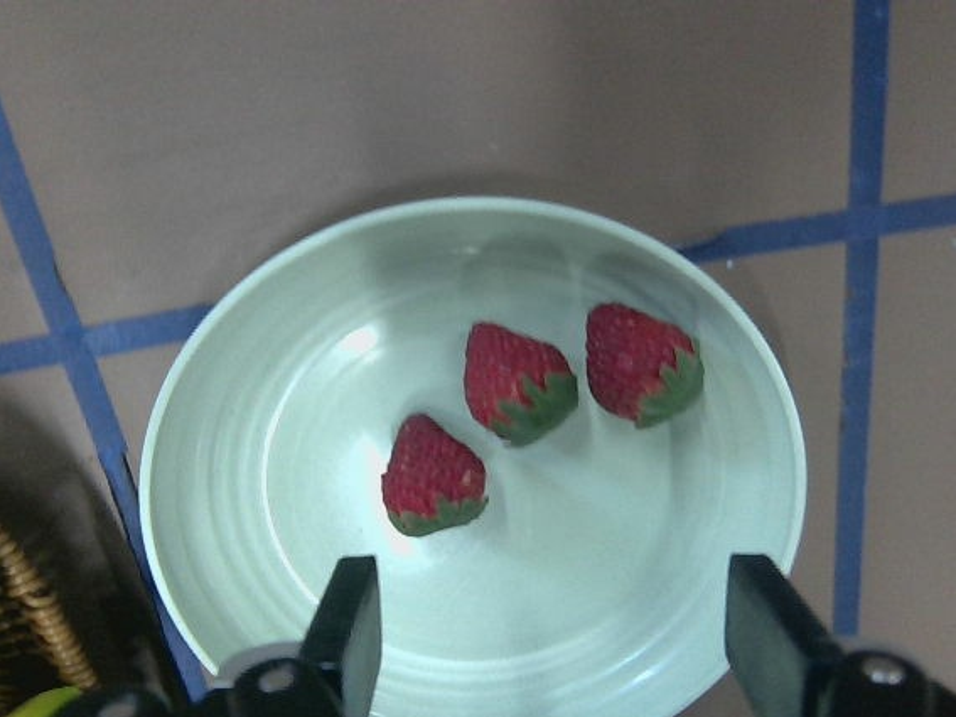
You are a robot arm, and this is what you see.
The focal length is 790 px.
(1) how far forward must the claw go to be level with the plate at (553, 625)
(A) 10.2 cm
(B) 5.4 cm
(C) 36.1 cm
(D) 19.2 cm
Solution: (A)
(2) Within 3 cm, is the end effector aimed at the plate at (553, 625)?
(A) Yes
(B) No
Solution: (B)
